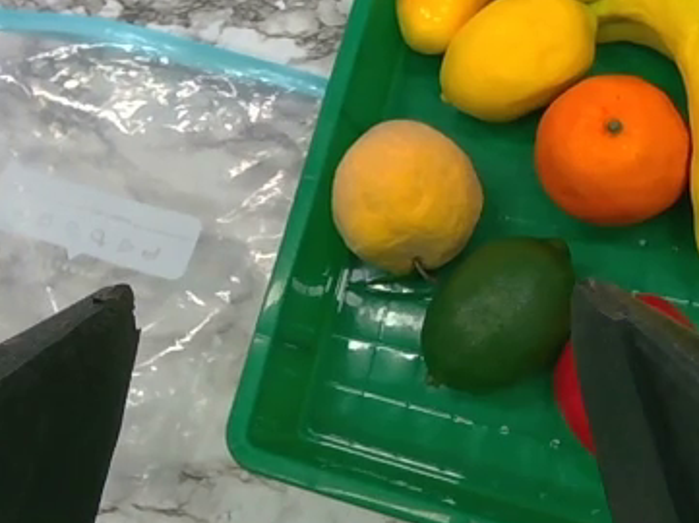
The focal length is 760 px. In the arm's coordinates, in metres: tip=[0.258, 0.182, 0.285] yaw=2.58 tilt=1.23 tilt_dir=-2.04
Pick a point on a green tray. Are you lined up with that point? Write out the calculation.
Green tray: pixel (337, 417)
Where the gripper would land if it went straight down: (505, 414)
Gap right in the image ≈ -0.090 m
Gap up in the image ≈ 0.001 m
Image right, in the arm's axes = (cos(yaw), sin(yaw)) = (cos(2.58), sin(2.58)) = (-0.846, 0.533)
Image up, in the arm's axes = (-sin(yaw), cos(yaw)) = (-0.533, -0.846)
Move = gap right × image right + gap up × image up = -0.090 × (-0.846, 0.533) + 0.001 × (-0.533, -0.846) = (0.076, -0.049) m
New position = tip + move = (0.258, 0.182) + (0.076, -0.049) = (0.334, 0.133) m
Length of the move = √(0.076² + (-0.049)²) = 0.090 m
Lined up (within 0.02 m)? 0.090 ≥ 0.02, so no
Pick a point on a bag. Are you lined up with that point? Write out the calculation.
Bag: pixel (136, 155)
Where the gripper would land if it went straight down: (505, 414)
Gap right in the image ≈ -0.230 m
Gap up in the image ≈ 0.171 m
Image right, in the arm's axes = (cos(yaw), sin(yaw)) = (cos(2.58), sin(2.58)) = (-0.846, 0.533)
Image up, in the arm's axes = (-sin(yaw), cos(yaw)) = (-0.533, -0.846)
Move = gap right × image right + gap up × image up = -0.230 × (-0.846, 0.533) + 0.171 × (-0.533, -0.846) = (0.103, -0.267) m
New position = tip + move = (0.258, 0.182) + (0.103, -0.267) = (0.361, -0.085) m
Length of the move = √(0.103² + (-0.267)²) = 0.286 m
Lined up (within 0.02 m)? 0.286 ≥ 0.02, so no
